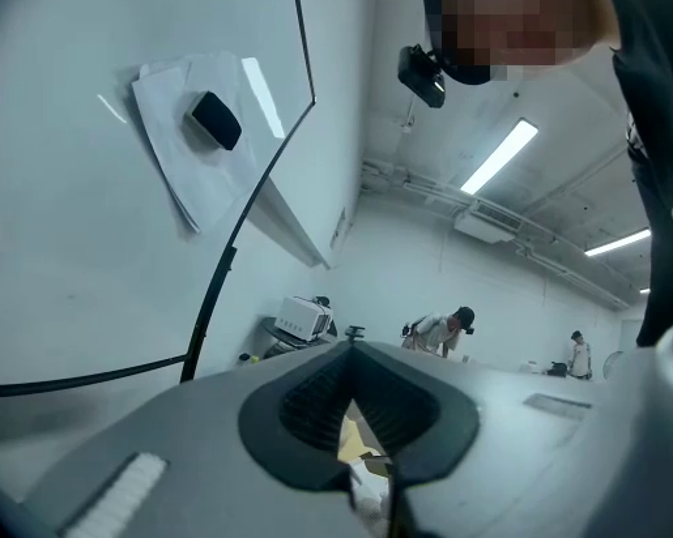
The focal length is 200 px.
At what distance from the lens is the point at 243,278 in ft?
3.89

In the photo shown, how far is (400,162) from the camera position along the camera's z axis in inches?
105.28

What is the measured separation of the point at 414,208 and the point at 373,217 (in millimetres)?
825

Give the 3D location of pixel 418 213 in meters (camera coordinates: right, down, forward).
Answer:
(1.513, -1.018, 3.344)

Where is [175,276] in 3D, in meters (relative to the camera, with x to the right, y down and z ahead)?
(-0.331, 0.021, 0.354)

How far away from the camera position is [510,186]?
2190 millimetres

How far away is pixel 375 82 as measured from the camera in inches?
58.92

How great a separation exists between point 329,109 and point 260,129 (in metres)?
0.93

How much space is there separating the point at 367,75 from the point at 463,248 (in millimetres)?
3139

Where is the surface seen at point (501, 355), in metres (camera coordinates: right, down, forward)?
(3.004, 1.711, 2.842)

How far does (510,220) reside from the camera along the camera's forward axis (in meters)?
2.47

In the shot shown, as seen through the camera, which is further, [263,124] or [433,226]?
[433,226]

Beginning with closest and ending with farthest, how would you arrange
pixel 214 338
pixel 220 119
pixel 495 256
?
pixel 220 119
pixel 214 338
pixel 495 256

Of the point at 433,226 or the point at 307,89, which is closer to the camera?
the point at 307,89

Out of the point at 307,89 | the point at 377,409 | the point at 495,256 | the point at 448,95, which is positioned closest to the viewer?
the point at 377,409

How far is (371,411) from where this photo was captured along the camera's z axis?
0.295 ft

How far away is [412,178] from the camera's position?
2651 millimetres

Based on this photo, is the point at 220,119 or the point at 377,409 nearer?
the point at 377,409

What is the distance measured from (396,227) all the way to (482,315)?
2262mm

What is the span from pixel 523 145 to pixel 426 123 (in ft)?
3.85

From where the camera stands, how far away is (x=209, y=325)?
978 mm

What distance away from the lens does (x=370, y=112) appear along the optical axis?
1890mm

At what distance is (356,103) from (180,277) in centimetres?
191.9
